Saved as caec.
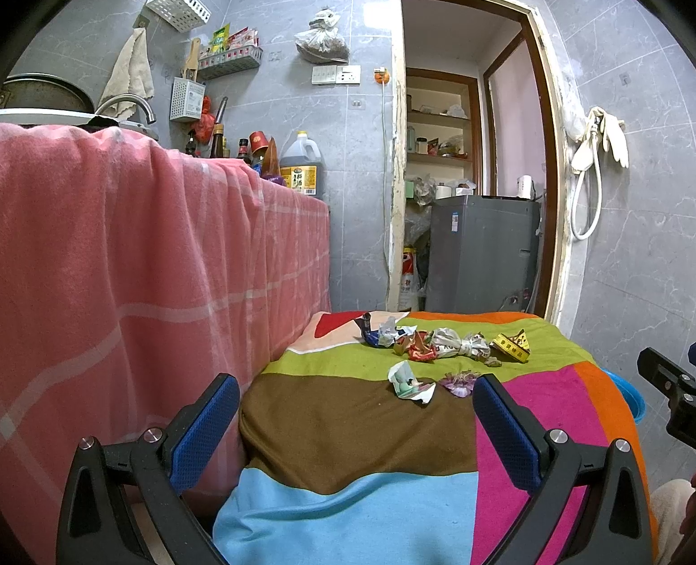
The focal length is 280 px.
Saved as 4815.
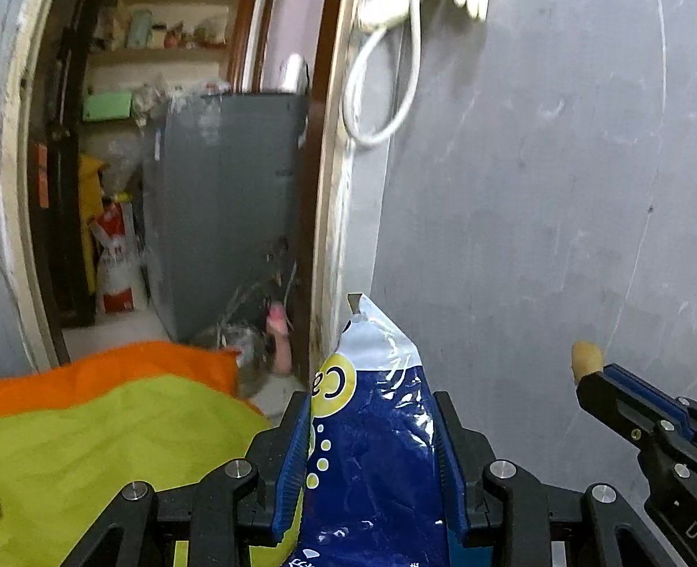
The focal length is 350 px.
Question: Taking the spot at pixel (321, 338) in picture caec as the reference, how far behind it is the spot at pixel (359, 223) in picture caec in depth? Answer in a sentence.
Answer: The camera's distance to the spot at pixel (359, 223) in picture caec is greater than its distance to the spot at pixel (321, 338) in picture caec by 18.9 inches.

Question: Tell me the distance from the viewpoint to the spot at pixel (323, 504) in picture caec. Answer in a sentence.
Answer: Along the camera's viewing axis, the spot at pixel (323, 504) in picture caec is 5.7 inches out.

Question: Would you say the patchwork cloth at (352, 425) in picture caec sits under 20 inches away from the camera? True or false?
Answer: true

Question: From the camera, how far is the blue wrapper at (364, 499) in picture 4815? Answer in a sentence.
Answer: The blue wrapper at (364, 499) in picture 4815 lies at roughly 3.2 inches from the camera.

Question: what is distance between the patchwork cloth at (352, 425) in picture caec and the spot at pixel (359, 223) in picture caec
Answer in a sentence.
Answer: The 3D distance between the patchwork cloth at (352, 425) in picture caec and the spot at pixel (359, 223) in picture caec comes to 29.0 inches.

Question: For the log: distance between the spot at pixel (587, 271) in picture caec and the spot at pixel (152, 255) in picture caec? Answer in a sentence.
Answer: Going straight from the spot at pixel (587, 271) in picture caec to the spot at pixel (152, 255) in picture caec covers 51.5 inches.

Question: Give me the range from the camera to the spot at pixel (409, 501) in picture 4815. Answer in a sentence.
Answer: The spot at pixel (409, 501) in picture 4815 is at a depth of 3.2 inches.

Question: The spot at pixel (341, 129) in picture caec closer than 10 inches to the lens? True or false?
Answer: false

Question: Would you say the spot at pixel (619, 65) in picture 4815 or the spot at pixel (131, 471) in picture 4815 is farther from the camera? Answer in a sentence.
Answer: Between the spot at pixel (619, 65) in picture 4815 and the spot at pixel (131, 471) in picture 4815, the greater distance from the camera belongs to the spot at pixel (619, 65) in picture 4815.

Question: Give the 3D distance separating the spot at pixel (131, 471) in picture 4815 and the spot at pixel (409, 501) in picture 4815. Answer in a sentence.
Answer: In the real scene, the spot at pixel (131, 471) in picture 4815 and the spot at pixel (409, 501) in picture 4815 are separated by 6.8 inches, point to point.

